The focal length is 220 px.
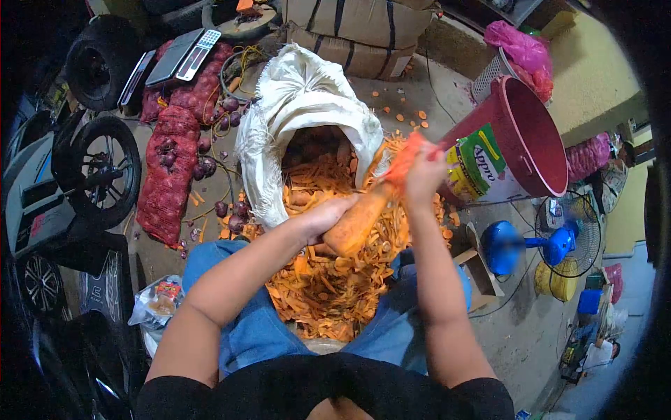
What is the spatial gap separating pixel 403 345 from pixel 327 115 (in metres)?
0.54

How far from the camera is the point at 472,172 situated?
0.65m

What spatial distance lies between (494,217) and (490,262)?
247mm

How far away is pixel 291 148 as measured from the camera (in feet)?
2.77

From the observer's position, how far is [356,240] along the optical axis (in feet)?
0.98

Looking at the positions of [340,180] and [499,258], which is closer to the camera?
[340,180]

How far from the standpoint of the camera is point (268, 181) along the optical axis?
2.003 feet

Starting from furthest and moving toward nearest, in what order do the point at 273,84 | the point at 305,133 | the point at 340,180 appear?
the point at 305,133
the point at 340,180
the point at 273,84

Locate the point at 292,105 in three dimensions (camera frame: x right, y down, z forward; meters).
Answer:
(-0.110, -0.290, 0.517)

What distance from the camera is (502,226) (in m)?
0.95

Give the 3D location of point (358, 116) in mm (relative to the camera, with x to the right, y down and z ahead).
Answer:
(59, -231, 470)

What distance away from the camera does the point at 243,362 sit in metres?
0.30

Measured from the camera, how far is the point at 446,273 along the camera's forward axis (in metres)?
0.29

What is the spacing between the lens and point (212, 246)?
338 millimetres

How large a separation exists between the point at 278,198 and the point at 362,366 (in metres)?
0.50

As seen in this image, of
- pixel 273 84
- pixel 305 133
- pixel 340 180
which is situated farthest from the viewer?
pixel 305 133

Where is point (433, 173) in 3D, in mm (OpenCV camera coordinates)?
(152, -62, 299)

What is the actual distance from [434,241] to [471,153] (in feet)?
1.73

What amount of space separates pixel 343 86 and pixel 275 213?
1.348 feet

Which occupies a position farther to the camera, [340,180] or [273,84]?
[340,180]

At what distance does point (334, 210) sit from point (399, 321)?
10.12 inches

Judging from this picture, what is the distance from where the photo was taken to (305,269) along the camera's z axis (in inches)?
23.59
